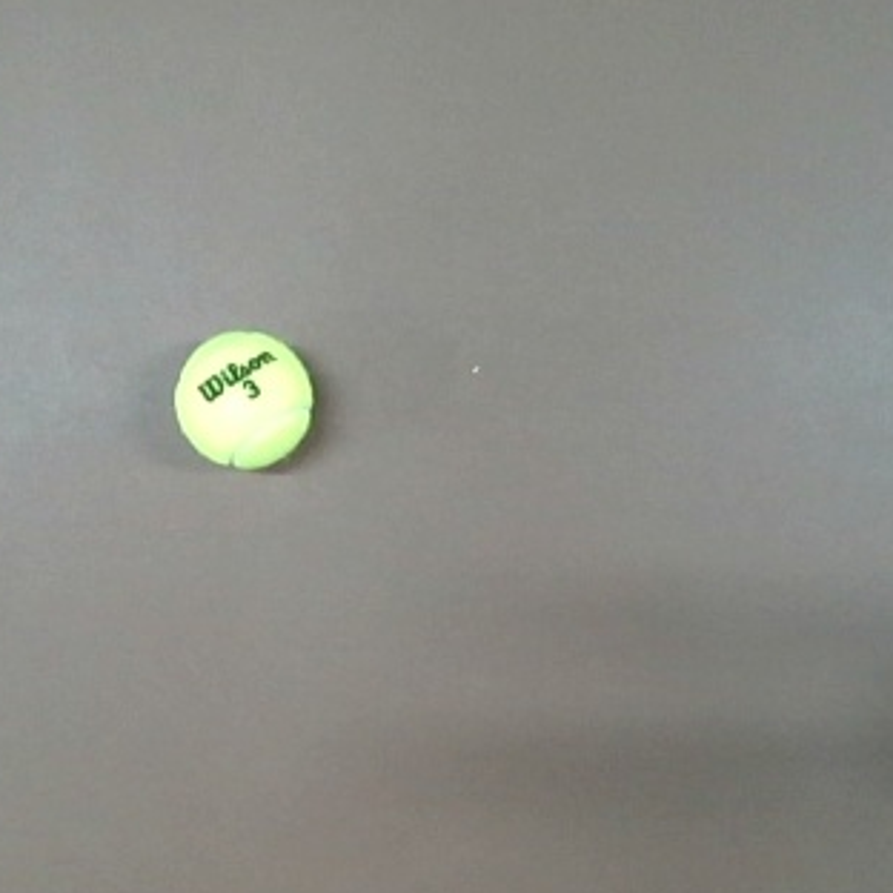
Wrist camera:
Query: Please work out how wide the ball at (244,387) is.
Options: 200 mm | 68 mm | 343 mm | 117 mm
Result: 68 mm
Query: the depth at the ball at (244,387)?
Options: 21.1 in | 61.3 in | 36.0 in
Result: 21.1 in
